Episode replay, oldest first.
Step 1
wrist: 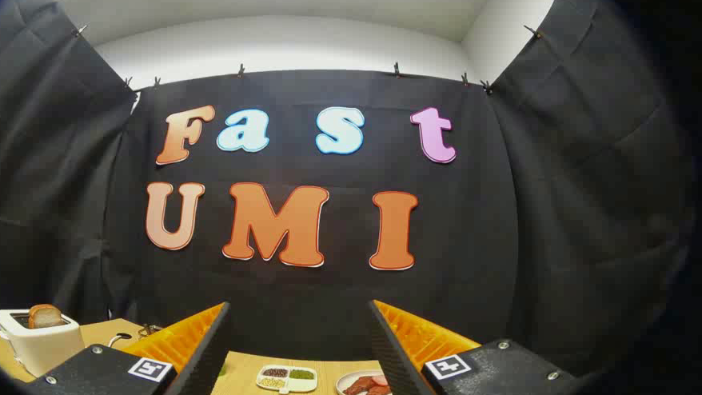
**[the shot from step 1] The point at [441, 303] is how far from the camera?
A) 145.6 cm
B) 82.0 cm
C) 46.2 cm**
B) 82.0 cm

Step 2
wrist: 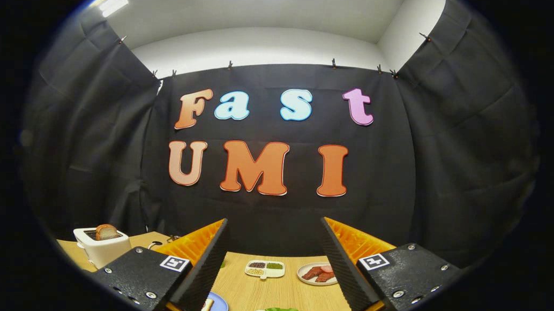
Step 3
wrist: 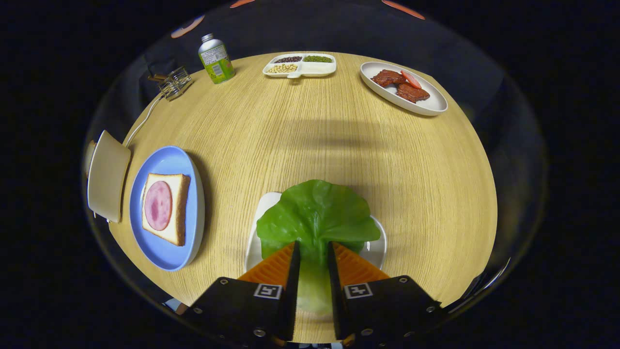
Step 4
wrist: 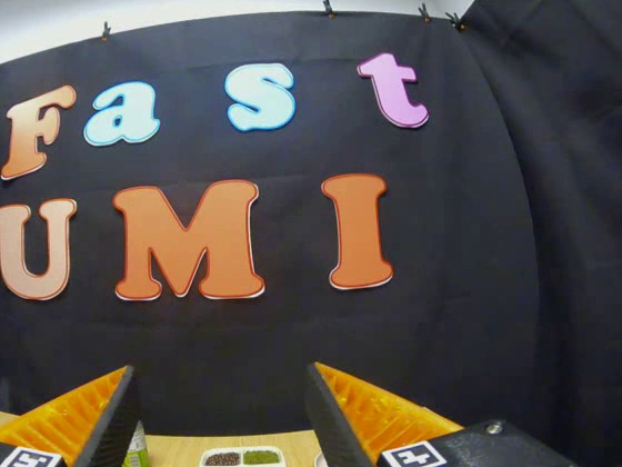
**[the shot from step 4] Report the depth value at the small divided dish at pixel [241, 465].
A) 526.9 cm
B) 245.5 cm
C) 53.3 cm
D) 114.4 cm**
C) 53.3 cm

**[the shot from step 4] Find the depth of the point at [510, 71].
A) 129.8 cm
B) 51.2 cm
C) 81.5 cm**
C) 81.5 cm

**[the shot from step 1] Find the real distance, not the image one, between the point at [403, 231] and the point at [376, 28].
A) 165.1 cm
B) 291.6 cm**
A) 165.1 cm

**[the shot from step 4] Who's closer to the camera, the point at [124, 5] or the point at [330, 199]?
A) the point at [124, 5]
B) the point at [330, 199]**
B) the point at [330, 199]

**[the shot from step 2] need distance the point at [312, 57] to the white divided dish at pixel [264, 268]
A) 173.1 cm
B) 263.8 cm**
A) 173.1 cm

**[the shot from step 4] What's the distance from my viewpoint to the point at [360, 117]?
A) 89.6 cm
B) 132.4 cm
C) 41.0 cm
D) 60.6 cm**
A) 89.6 cm

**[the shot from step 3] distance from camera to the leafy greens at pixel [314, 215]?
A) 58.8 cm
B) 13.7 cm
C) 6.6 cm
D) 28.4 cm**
B) 13.7 cm

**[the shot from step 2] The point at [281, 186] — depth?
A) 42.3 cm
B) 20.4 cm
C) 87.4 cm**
C) 87.4 cm

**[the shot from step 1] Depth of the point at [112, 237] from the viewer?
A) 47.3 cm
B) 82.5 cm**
B) 82.5 cm

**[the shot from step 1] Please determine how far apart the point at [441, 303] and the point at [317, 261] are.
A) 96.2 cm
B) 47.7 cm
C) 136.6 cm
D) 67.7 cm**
B) 47.7 cm

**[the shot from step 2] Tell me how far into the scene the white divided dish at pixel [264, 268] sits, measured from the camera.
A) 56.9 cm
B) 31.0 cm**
A) 56.9 cm

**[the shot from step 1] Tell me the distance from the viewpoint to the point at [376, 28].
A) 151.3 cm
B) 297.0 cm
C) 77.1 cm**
A) 151.3 cm

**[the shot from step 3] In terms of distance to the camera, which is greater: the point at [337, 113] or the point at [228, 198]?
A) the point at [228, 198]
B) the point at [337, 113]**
B) the point at [337, 113]

